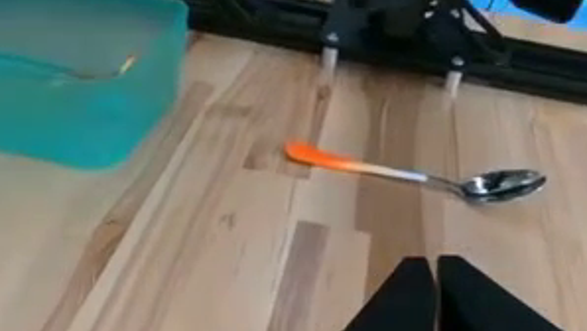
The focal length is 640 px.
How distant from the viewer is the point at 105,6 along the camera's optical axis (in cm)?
46.1

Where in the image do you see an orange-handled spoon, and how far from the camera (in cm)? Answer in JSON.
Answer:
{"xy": [414, 174], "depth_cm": 42.5}

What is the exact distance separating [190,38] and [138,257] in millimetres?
263

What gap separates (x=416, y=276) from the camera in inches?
3.65

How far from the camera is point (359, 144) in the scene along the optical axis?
0.451 metres

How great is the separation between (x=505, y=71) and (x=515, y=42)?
63mm

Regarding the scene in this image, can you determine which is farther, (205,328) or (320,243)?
(320,243)

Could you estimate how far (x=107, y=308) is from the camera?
316 millimetres

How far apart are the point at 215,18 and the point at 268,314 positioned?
318 mm

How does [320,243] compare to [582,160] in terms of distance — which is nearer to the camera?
[320,243]

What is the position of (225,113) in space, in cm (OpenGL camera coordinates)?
(-4.6, 3.7, -46.8)

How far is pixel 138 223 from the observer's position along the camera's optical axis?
36.6 centimetres

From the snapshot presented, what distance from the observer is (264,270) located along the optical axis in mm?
345

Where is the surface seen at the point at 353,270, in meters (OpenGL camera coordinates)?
(0.034, -0.058, -0.350)

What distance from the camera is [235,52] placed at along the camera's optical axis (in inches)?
21.54

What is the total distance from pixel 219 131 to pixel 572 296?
251 mm

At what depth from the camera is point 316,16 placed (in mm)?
589

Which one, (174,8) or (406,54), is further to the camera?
(406,54)
